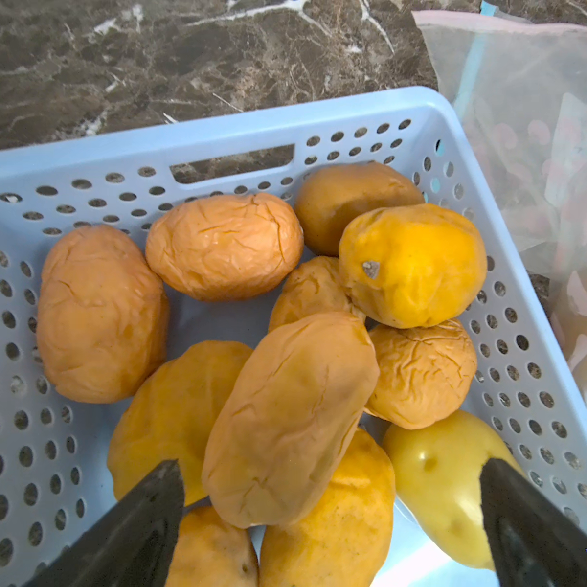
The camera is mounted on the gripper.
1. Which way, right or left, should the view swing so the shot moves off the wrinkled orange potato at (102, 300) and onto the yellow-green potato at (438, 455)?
Right.
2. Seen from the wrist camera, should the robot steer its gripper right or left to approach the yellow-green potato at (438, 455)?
Right.
